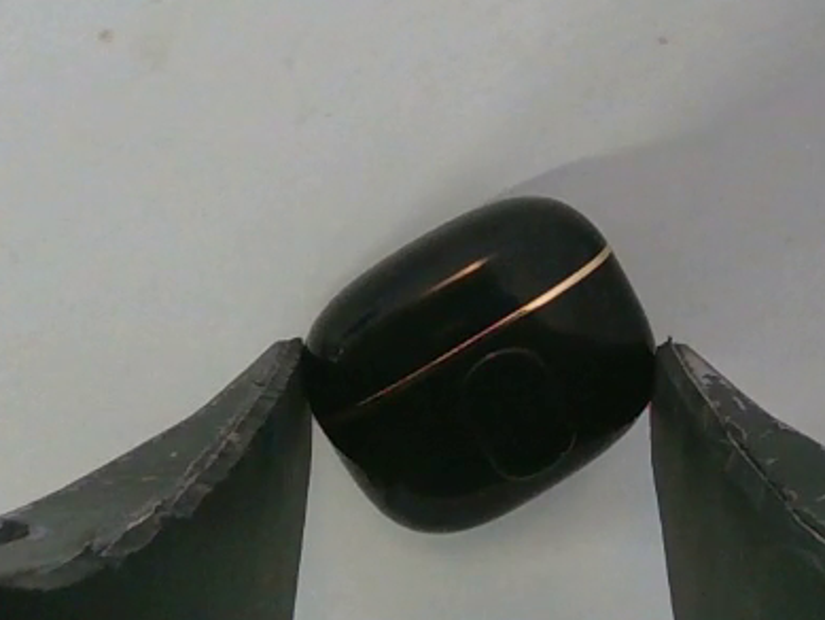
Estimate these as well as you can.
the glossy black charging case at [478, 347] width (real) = 50 mm
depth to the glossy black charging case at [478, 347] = 131 mm
